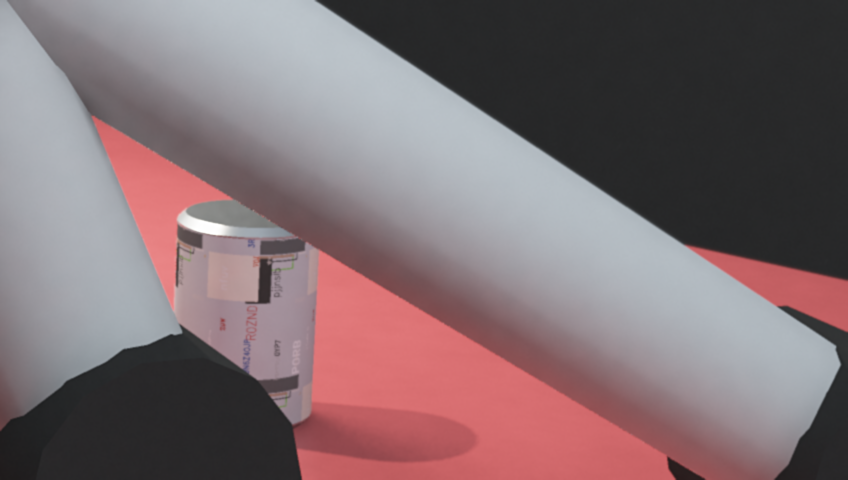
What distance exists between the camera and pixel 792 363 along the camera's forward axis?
2.938 ft

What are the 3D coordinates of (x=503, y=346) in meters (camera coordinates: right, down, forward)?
(0.029, 0.039, 0.852)

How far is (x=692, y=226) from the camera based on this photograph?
4.308 metres

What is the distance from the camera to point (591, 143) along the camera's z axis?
4362 mm

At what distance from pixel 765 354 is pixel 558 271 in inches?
4.08

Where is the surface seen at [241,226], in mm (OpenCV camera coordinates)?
(-92, -7, 1184)

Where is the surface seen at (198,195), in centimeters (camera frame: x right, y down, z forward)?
(-16.8, -3.3, 175.5)

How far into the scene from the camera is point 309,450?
1.192 metres

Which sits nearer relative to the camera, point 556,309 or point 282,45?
point 282,45

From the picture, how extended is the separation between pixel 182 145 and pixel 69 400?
9.2cm

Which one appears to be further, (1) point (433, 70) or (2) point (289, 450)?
(1) point (433, 70)

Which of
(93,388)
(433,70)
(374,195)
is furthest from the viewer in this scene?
(433,70)

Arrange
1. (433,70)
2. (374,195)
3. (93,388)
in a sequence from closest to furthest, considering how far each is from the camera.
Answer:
(93,388)
(374,195)
(433,70)

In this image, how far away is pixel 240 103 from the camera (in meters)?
0.761

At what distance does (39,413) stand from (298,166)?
0.117m

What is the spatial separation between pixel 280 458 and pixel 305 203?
0.281 ft

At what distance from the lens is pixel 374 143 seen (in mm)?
785

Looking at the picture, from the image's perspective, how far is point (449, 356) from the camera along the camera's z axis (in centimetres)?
137.4

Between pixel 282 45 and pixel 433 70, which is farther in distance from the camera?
pixel 433 70

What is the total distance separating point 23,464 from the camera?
0.751m

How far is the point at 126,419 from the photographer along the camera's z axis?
29.52 inches

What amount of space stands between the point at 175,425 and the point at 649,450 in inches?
20.06

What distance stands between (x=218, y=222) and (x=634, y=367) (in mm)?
381
